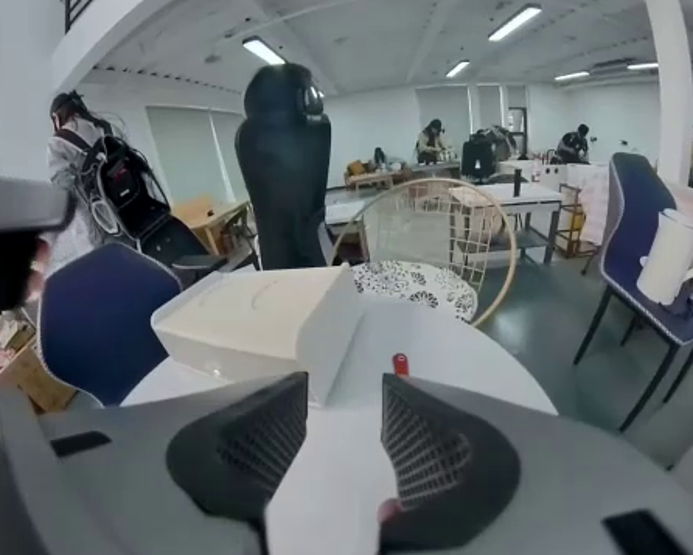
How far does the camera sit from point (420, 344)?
253 millimetres

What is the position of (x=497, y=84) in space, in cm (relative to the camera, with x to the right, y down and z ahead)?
(415.2, -519.2, 454.5)

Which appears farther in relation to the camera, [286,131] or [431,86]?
[431,86]

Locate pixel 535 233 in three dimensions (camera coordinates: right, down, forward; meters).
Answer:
(1.430, -0.312, 1.476)

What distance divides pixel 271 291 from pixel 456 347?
0.226 meters

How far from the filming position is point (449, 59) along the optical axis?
3.540 meters

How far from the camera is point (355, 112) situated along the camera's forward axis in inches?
207.65

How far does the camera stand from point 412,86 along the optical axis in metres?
4.790

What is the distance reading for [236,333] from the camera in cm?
22.7

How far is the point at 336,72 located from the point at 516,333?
542.8 centimetres

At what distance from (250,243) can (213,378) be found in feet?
11.824

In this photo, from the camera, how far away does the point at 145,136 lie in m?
2.233

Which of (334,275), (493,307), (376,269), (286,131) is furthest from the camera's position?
(376,269)

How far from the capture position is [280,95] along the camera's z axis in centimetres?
51.0

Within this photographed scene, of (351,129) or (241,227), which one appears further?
(351,129)

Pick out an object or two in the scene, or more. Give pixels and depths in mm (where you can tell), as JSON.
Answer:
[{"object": "box", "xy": [249, 310], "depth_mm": 261}, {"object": "knife", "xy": [403, 367]}]

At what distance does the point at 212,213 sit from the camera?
3043mm

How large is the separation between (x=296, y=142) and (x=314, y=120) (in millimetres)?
99
